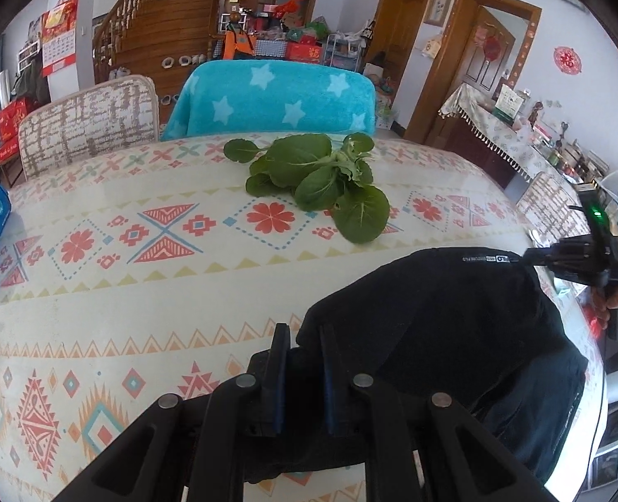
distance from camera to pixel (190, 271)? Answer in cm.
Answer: 22.5 centimetres.
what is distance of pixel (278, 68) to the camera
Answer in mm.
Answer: 442 millimetres.
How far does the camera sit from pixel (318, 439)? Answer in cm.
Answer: 9.4 centimetres.
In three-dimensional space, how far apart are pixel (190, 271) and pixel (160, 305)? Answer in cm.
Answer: 4.6 centimetres.
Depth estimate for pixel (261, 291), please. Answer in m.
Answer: 0.228 metres.
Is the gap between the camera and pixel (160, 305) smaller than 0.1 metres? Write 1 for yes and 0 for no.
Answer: 0
